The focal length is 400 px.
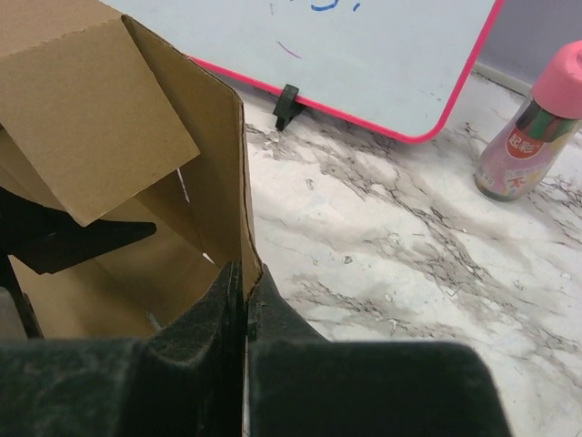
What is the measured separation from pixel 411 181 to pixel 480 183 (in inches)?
2.29

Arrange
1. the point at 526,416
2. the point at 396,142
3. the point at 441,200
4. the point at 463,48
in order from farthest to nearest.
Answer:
the point at 396,142, the point at 441,200, the point at 463,48, the point at 526,416

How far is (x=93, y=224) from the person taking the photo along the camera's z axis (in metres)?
0.219

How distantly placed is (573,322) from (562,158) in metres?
0.167

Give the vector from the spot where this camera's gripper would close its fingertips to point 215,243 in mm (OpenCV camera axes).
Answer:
(-35, -3, 110)

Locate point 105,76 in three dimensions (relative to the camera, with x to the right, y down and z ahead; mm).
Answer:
(-68, -52, 138)

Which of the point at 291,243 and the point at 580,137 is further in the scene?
the point at 580,137

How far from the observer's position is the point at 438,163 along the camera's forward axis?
375 millimetres

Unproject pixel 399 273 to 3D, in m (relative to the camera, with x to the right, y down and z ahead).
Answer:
(0.083, 0.042, 0.309)

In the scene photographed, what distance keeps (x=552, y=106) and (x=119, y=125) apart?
0.911ft

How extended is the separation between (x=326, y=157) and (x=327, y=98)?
0.174 ft

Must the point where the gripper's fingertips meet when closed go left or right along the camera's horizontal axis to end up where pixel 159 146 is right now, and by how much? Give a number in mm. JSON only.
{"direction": "left", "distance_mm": 36}

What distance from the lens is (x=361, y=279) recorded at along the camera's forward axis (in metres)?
0.304

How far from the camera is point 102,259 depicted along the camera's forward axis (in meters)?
0.295

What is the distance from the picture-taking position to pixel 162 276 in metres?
0.290

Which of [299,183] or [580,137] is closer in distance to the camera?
[299,183]

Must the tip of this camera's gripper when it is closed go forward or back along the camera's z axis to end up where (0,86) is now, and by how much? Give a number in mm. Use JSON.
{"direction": "back", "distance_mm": 31}

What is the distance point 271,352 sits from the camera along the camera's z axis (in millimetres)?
33

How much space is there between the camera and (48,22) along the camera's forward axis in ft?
0.444

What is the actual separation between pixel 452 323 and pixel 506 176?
13.0 centimetres

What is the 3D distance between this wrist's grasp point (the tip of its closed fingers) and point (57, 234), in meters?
0.116

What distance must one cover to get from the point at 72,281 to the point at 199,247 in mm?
98

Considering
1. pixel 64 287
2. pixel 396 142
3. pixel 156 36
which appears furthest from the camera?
pixel 396 142

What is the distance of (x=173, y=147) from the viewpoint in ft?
0.507

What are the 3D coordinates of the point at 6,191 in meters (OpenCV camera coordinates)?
(-0.130, -0.012, 0.171)

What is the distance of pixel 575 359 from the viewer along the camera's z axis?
282 millimetres

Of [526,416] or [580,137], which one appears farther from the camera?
[580,137]
